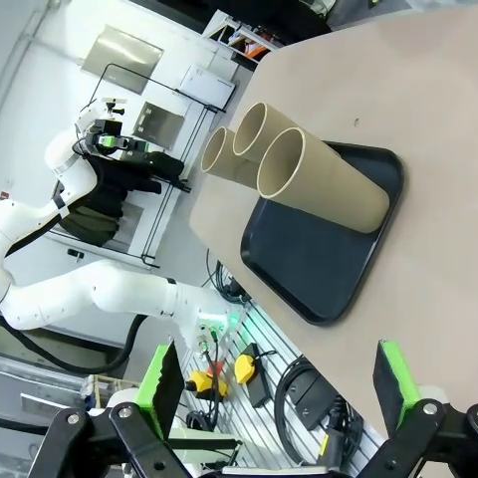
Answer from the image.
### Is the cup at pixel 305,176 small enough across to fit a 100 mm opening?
yes

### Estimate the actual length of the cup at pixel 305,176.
168 mm or so.

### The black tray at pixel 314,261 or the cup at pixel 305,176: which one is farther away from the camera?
My answer is the black tray.

